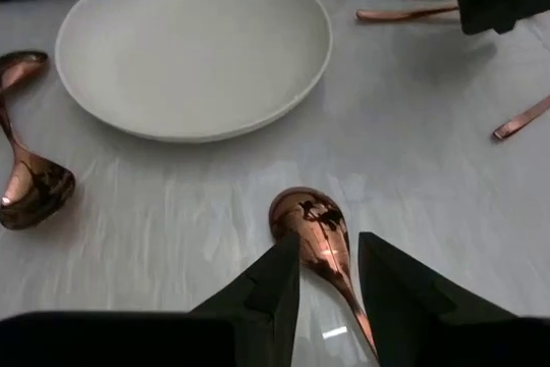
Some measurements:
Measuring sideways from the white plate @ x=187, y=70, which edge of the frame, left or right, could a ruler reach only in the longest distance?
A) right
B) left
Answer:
A
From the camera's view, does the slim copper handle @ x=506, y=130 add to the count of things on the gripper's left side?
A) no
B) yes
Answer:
A
